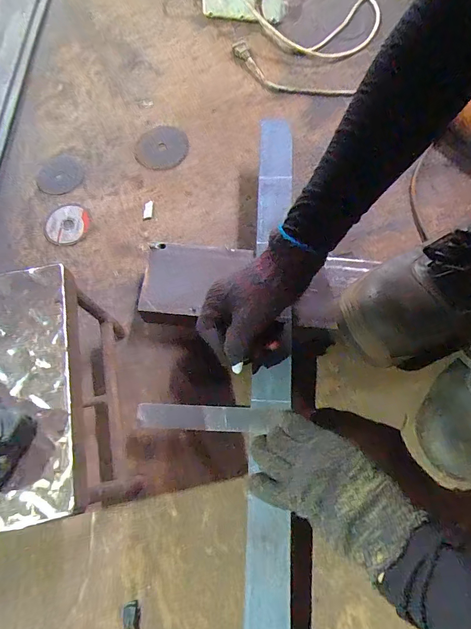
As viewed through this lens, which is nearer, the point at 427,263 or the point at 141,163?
the point at 427,263

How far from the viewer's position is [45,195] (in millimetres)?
604

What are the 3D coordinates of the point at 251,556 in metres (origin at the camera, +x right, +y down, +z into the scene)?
(0.017, 0.249, 0.377)

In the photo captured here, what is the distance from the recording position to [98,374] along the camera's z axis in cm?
42.0

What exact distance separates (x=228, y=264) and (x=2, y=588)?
46.6 cm

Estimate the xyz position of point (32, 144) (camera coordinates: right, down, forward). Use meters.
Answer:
(-0.354, -0.295, 0.637)

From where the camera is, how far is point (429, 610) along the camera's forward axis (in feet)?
0.828

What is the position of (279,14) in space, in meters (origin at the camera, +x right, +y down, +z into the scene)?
(0.087, -0.597, 0.728)

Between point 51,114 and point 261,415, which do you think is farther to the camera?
point 51,114

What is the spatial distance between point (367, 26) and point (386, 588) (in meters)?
0.897

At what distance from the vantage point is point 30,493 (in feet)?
0.889

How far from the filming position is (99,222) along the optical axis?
22.86 inches

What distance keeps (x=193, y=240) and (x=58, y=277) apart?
26.0 centimetres

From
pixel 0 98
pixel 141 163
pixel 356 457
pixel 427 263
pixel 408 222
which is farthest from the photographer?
pixel 0 98

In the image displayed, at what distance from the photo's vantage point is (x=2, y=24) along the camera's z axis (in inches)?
31.99

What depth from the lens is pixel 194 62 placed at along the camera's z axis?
0.698 m

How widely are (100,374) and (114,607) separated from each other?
253mm

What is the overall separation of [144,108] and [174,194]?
0.201m

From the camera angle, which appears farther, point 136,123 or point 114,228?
point 136,123

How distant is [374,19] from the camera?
2.359 ft

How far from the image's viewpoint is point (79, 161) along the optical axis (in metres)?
0.626

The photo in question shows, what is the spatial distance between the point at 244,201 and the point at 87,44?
1.663ft

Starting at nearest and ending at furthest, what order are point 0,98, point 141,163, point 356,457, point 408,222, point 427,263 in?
point 356,457 < point 427,263 < point 408,222 < point 141,163 < point 0,98
